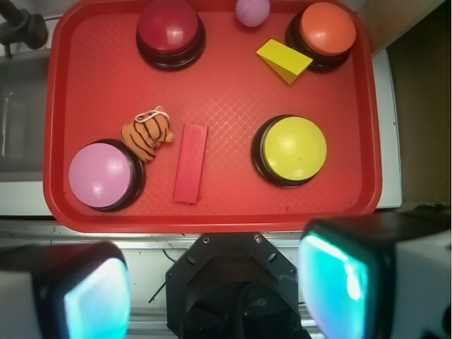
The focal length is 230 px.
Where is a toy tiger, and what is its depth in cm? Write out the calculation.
Pixel: (147, 132)
Edges: (130, 149), (168, 117)
Size in pixels = sqrt((168 - 130)^2 + (149 - 117)^2) = 50 px
Real size ≈ 5.9 cm
Distance = focal length * real size / size in pixels = 230 * 5.9 / 50 = 27.1 cm
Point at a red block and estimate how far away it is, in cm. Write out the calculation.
Pixel: (191, 162)
Edges: (185, 202), (195, 124)
Size in pixels = sqrt((195 - 185)^2 + (202 - 124)^2) = 79 px
Real size ≈ 9.5 cm
Distance = focal length * real size / size in pixels = 230 * 9.5 / 79 = 27.7 cm
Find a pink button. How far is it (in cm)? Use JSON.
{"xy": [103, 176], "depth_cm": 25.9}
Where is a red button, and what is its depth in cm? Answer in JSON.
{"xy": [169, 27], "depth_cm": 27.0}
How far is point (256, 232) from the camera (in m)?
0.29
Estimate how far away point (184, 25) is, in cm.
27.1
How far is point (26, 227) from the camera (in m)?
0.30
